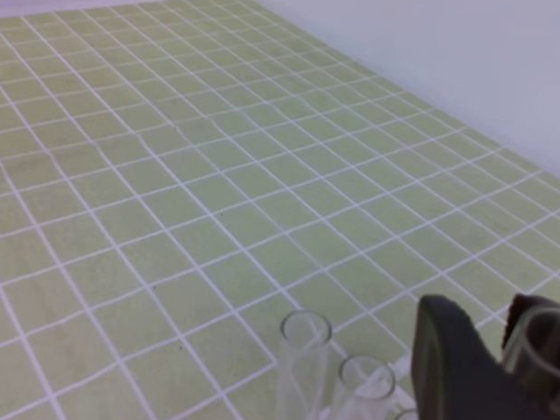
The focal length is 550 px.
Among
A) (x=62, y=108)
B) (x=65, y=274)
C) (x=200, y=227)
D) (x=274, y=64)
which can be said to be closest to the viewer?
(x=65, y=274)

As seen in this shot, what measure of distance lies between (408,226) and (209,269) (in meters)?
0.174

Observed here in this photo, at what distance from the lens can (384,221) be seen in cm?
46.1

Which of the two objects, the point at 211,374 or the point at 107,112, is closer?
the point at 211,374

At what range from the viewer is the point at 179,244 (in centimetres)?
40.4

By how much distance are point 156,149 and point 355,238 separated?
198 millimetres

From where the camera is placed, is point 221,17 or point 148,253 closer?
point 148,253

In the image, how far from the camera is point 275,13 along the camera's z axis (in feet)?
2.774

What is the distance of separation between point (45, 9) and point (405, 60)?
473mm

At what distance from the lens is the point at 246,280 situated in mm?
384

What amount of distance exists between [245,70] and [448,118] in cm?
24.4

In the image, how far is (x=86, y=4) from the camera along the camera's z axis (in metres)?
0.776

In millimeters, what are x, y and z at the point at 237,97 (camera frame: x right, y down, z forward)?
(-46, -122, 606)

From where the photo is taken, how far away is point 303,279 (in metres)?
0.392

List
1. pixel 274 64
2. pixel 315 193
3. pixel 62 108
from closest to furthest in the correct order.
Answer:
1. pixel 315 193
2. pixel 62 108
3. pixel 274 64

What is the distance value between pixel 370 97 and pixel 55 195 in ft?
1.240

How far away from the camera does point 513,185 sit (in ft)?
1.762

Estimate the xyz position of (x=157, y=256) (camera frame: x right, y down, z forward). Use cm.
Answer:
(-8.7, 3.3, 39.0)

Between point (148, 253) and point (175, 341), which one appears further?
point (148, 253)

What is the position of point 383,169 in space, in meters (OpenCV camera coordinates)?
(0.098, -0.038, 0.528)

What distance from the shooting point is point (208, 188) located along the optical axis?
464 mm

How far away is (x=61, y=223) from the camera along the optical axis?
1.327ft

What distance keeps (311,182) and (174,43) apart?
1.062ft
